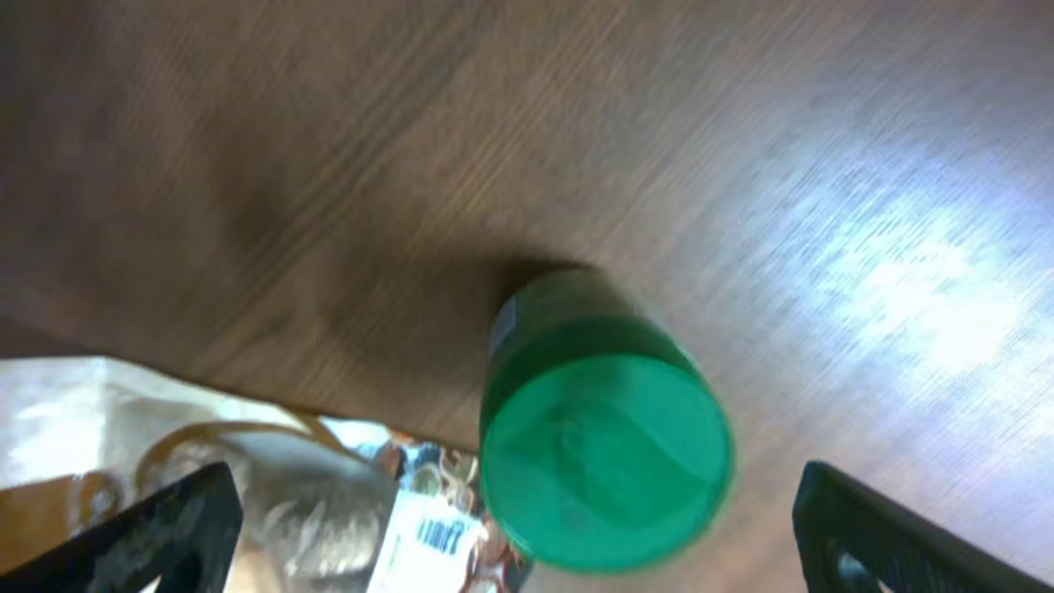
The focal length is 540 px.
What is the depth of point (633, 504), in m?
0.137
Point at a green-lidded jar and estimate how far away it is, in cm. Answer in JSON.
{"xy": [608, 435], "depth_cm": 13.1}
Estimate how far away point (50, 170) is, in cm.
19.0
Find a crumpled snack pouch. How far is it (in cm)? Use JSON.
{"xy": [249, 462], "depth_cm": 20.5}
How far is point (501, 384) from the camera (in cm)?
13.8
